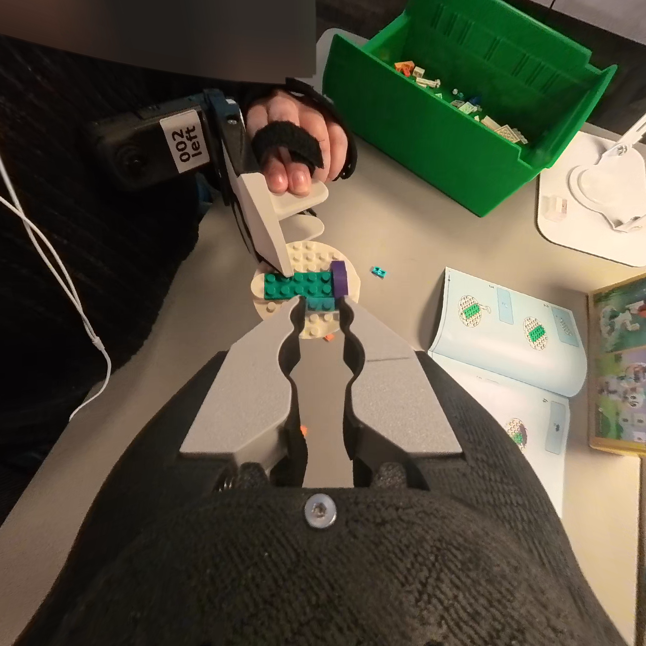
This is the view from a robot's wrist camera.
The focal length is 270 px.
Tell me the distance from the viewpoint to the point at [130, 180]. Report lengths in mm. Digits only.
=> 206
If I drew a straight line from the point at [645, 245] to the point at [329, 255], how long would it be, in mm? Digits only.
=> 509
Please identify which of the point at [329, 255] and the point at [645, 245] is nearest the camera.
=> point at [329, 255]
